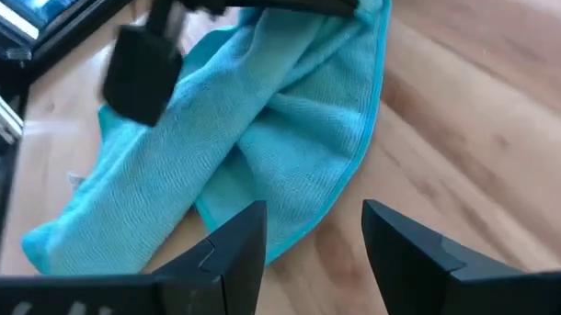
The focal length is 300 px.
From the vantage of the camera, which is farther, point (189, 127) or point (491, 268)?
point (189, 127)

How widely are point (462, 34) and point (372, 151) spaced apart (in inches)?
3.31

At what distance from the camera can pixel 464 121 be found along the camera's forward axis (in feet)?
0.451

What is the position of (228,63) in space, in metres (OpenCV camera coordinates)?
(-0.033, -0.059, 0.190)

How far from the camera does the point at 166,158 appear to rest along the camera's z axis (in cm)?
17.6

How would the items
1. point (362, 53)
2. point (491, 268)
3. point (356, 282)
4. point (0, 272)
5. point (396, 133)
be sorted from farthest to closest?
point (0, 272) > point (362, 53) > point (396, 133) > point (356, 282) > point (491, 268)

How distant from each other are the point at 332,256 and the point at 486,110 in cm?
9.9

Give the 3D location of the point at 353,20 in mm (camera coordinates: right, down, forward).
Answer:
(46, -86, 187)

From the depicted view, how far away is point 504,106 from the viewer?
0.133 metres

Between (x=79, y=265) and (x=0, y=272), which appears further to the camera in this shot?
(x=0, y=272)

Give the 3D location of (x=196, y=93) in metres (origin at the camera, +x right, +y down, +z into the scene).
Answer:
(-0.051, -0.039, 0.183)

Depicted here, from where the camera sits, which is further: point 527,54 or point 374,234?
point 527,54

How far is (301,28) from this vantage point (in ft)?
0.608

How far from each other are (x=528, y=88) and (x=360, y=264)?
11.0 cm

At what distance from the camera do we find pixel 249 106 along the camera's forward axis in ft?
0.595

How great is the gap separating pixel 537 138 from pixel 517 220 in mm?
38

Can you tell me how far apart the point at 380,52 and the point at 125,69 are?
0.137m

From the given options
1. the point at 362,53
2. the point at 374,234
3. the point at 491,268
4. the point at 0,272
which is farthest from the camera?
the point at 0,272

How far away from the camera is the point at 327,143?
0.161 meters

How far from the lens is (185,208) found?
7.01 inches

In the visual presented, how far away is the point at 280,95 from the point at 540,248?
5.72 inches

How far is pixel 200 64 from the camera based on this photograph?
0.252 m

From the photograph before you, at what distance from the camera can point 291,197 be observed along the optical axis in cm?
15.1
